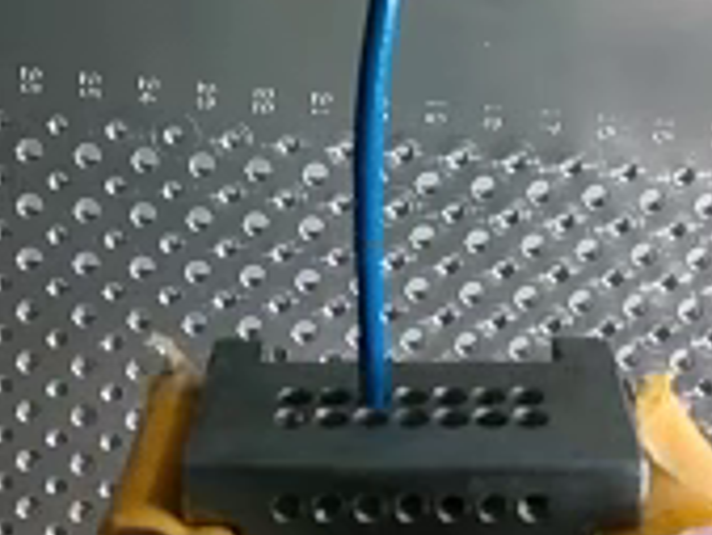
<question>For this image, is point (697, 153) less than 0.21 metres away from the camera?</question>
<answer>Nope.</answer>
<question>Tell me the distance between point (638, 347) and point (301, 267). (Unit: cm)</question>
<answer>Around 12.8 centimetres.</answer>
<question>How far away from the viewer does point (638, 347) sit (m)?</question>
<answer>Around 0.467 metres.</answer>
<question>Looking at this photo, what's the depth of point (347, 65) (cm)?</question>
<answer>Around 43.4 centimetres.</answer>
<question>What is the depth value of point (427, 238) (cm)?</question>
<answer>Around 45.7 centimetres.</answer>
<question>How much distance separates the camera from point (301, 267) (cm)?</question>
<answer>Around 45.8 centimetres.</answer>
